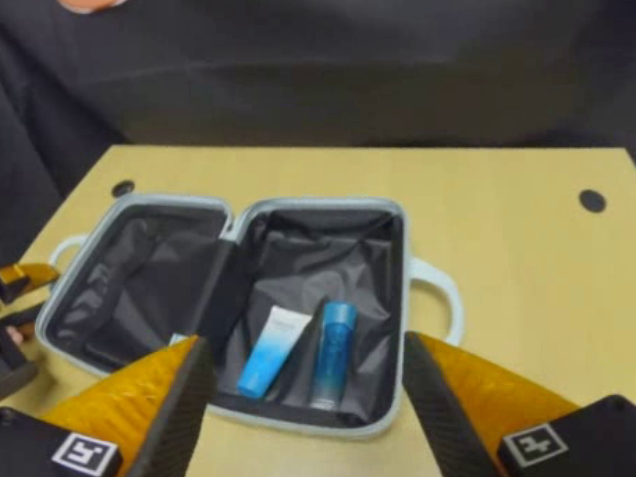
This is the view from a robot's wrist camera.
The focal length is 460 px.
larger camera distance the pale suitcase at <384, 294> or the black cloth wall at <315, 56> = The black cloth wall.
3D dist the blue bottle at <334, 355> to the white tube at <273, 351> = 0.07 meters.
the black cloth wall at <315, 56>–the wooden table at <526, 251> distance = 0.46 meters.
